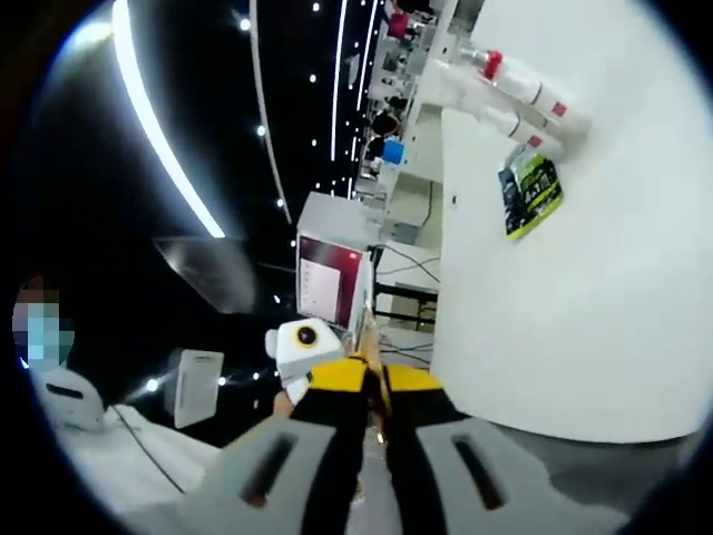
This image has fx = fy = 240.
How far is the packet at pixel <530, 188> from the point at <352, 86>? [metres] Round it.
about 6.2 m

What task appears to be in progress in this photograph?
The gripper appears to be preparing to handle items on a white tabletop, although the exact task is unclear.

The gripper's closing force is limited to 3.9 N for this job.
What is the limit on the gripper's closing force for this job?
3.9 N

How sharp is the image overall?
Somewhat blurry and soft.

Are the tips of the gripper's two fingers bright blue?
No, they are yellow.

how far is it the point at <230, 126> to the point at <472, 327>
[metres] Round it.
about 3.2 m

